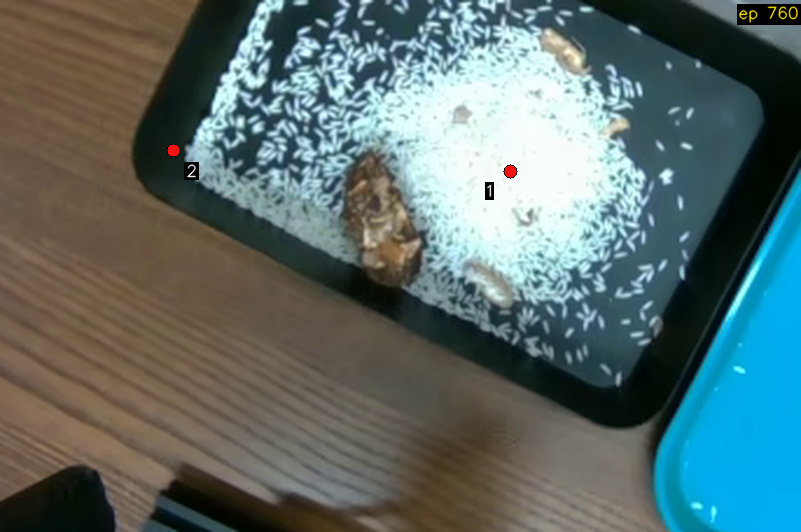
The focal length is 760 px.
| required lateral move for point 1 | right |
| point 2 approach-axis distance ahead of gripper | 0.285 metres |
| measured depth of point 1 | 0.375 metres |
